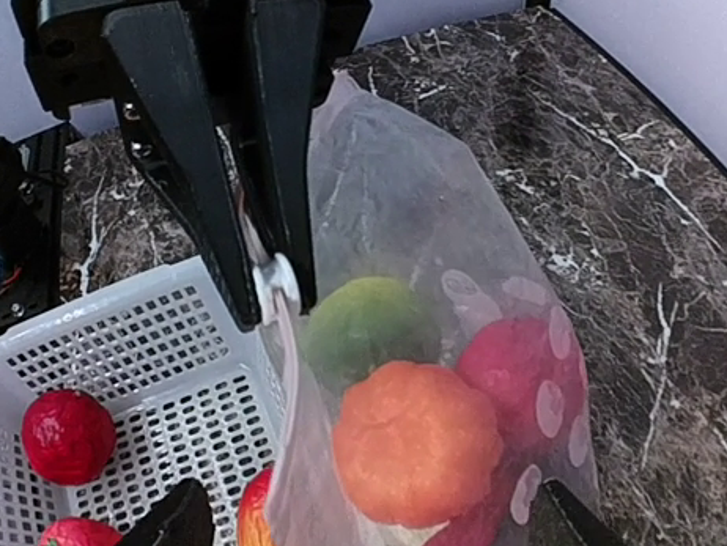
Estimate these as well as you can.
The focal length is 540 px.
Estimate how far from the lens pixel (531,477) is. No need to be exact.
226 millimeters

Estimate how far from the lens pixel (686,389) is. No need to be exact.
381 millimeters

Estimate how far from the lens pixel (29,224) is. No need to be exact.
484 millimeters

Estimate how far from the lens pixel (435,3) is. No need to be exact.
702 millimeters

